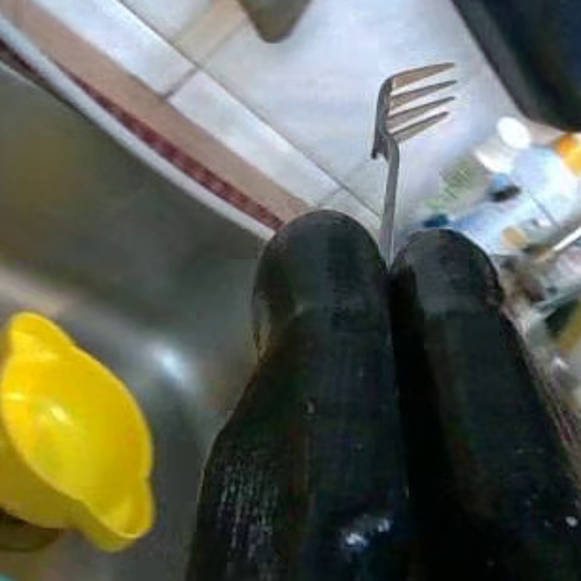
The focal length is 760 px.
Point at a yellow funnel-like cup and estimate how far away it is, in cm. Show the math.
Position in the image: (63, 438)
Endpoints: (31, 522), (106, 367)
Size in pixels = √((106 - 31)² + (522 - 367)²) = 172 px
Physical size ≈ 10.0 cm
Distance = focal length × physical size / size in pixels = 760 × 10.0 / 172 = 44.2 cm
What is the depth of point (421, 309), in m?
0.083
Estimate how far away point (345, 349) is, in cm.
7.0
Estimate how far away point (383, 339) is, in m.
0.075
